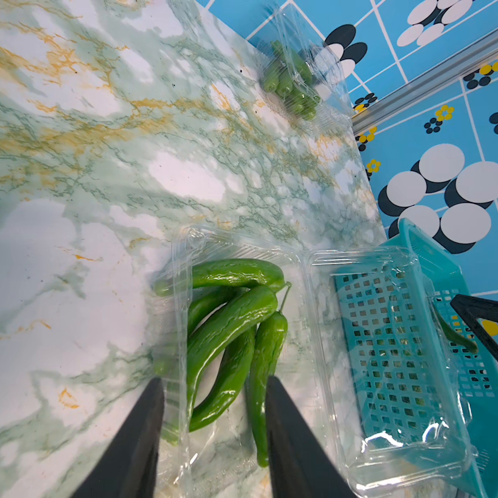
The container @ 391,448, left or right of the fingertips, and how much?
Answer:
Roughly 19.4 centimeters to the right for the container @ 391,448.
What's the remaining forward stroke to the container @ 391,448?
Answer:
The container @ 391,448 is 10.7 centimeters ahead.
